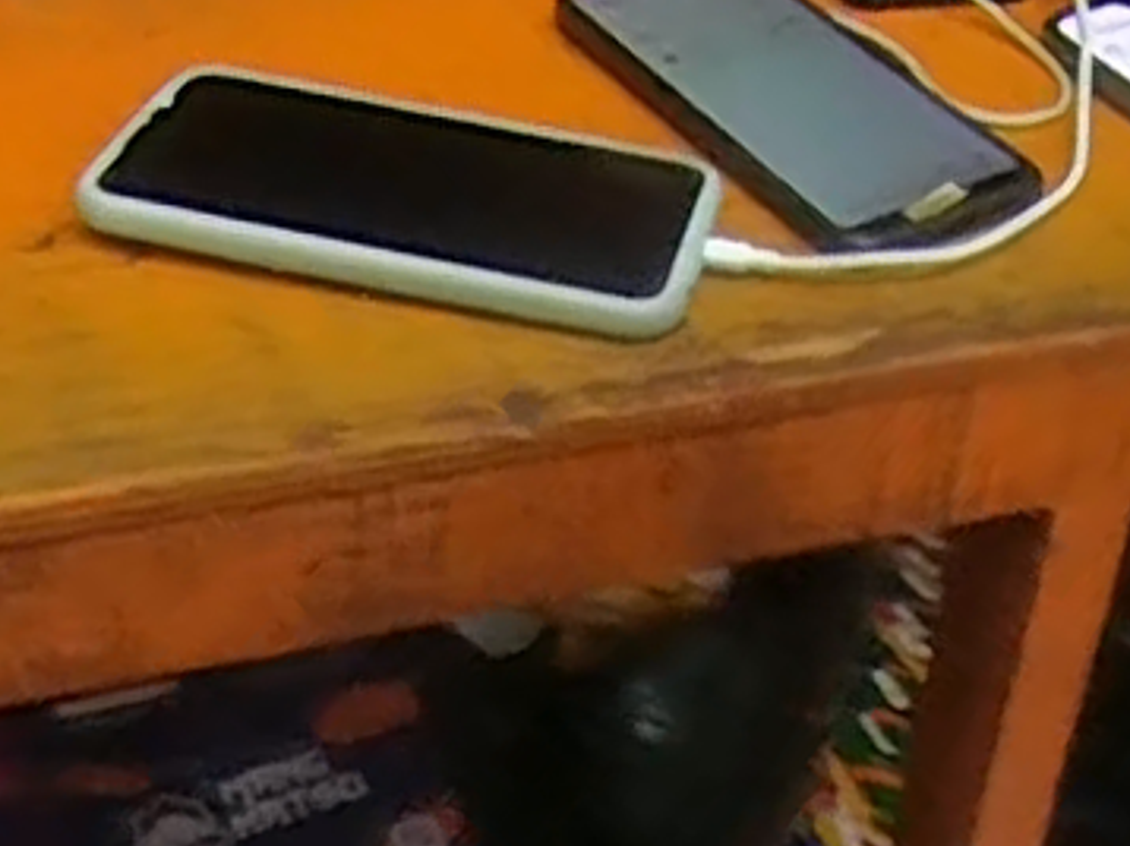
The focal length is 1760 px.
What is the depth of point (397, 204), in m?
0.50
